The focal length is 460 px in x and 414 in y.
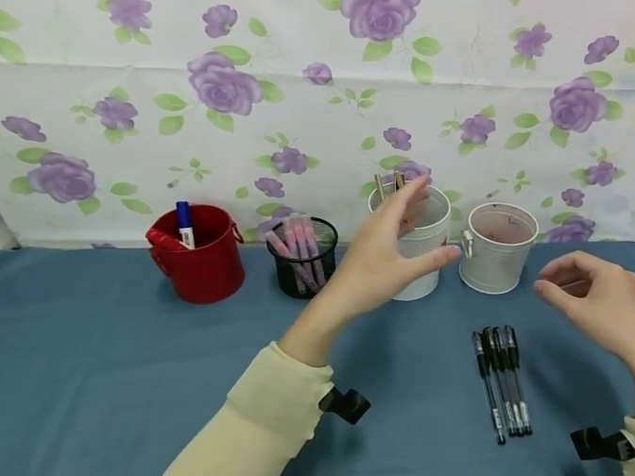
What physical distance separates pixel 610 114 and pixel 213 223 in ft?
1.896

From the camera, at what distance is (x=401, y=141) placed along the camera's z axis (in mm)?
621

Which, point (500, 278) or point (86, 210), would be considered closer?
point (500, 278)

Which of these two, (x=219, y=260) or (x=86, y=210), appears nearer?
(x=219, y=260)

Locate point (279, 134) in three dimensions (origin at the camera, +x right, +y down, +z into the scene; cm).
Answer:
(-4.9, -15.1, 62.4)

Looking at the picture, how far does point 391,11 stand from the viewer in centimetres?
51.0

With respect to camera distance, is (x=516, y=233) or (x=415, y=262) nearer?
(x=415, y=262)

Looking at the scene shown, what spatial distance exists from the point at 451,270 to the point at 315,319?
0.324m

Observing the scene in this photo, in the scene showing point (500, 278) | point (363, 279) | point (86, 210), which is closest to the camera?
point (363, 279)

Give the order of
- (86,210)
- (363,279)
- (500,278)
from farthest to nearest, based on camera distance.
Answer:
(86,210), (500,278), (363,279)

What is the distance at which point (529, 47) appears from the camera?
20.20 inches

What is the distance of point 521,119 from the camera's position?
57.7 cm

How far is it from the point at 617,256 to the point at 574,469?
1.296 ft

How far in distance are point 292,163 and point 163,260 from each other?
0.692 feet

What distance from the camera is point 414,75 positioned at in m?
0.552

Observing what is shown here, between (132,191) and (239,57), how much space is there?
26.3 centimetres

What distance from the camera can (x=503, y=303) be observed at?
0.626 meters

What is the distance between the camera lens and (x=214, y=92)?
59.2cm

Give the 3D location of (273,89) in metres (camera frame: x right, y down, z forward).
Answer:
(-0.052, -0.203, 0.580)

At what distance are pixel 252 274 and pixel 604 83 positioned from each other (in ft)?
1.856

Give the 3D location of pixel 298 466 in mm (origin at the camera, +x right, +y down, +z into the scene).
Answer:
(-16, 260, 506)

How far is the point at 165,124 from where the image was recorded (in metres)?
0.618

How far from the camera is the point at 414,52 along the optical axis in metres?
0.534
